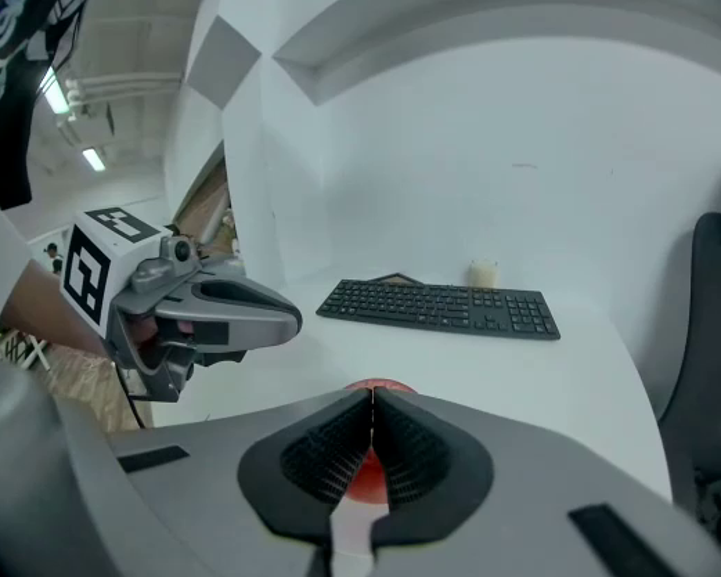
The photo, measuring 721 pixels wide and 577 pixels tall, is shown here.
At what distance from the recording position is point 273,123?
509 mm

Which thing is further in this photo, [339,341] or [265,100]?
[265,100]

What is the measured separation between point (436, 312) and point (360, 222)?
0.401m

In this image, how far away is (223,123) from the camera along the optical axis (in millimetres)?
688

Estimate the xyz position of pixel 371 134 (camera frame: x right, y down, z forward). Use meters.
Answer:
(0.027, -0.428, 0.504)

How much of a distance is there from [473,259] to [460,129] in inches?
11.86

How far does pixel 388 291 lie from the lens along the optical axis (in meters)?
0.439

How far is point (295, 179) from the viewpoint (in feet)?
2.001

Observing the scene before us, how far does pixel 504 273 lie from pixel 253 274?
0.921 metres

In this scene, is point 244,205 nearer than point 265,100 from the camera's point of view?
No

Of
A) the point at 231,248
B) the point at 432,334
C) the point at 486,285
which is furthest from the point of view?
the point at 231,248

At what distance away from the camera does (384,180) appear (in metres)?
0.535

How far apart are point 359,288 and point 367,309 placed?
0.251 feet

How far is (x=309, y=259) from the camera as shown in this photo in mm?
717

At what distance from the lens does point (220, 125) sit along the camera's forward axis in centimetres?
86.0

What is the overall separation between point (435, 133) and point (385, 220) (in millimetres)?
263

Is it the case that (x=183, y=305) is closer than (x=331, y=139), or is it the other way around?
(x=183, y=305)

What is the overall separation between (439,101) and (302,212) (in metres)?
0.505

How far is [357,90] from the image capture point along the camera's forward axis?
47.0cm

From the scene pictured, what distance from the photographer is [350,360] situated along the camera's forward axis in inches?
12.38

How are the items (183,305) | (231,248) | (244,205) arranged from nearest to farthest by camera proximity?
(183,305) → (244,205) → (231,248)

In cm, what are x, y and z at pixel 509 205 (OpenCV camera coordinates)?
(31.2, -17.4, 36.3)

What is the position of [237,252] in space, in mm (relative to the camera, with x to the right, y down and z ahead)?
(-761, -218, 1190)
